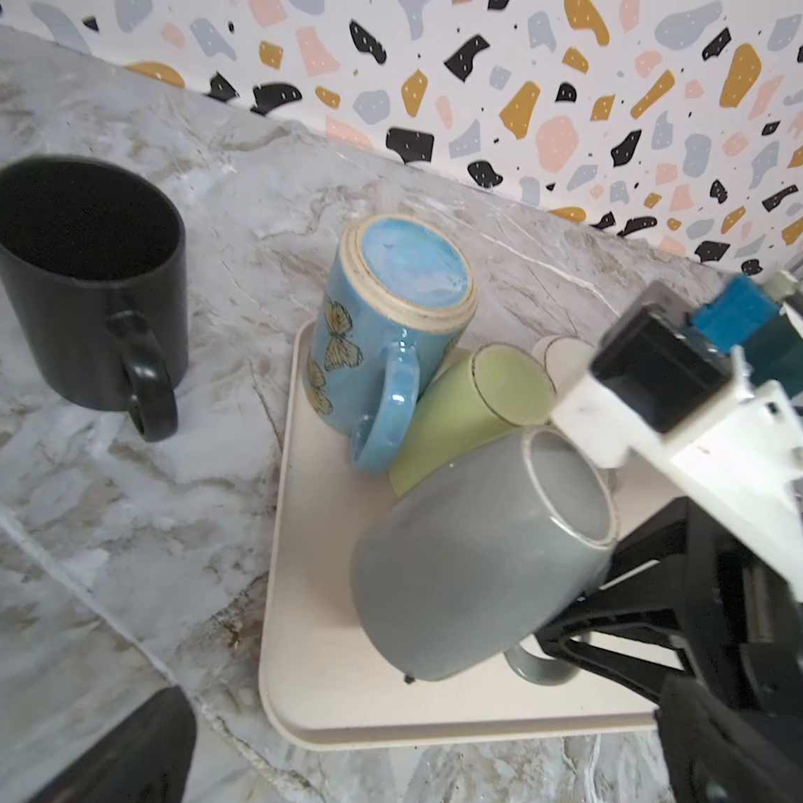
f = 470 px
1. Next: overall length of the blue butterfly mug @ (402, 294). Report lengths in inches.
about 5.2 in
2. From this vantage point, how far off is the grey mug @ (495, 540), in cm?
about 16.6 cm
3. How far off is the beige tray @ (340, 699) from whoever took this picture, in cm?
about 24.8 cm
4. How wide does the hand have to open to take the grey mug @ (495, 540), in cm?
about 10.8 cm
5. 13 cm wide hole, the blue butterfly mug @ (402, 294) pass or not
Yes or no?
yes
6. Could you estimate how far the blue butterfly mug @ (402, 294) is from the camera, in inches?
about 9.6 in
